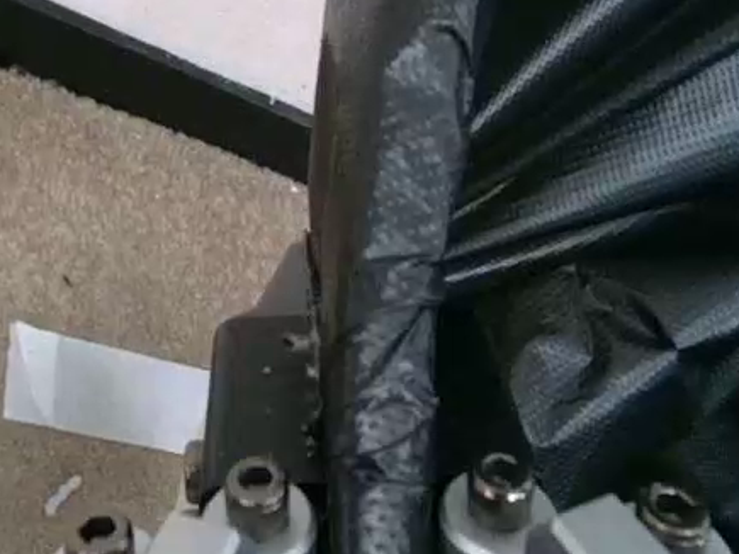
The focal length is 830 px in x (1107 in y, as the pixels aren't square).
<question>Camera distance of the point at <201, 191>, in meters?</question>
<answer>0.641 m</answer>
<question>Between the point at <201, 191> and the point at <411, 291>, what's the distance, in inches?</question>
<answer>21.7 in</answer>
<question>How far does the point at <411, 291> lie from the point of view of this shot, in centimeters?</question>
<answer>11.0 cm</answer>
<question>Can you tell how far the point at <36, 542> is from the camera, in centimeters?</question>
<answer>46.9 cm</answer>
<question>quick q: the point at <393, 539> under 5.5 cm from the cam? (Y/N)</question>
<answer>N</answer>
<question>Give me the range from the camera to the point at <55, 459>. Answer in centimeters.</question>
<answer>49.5 cm</answer>
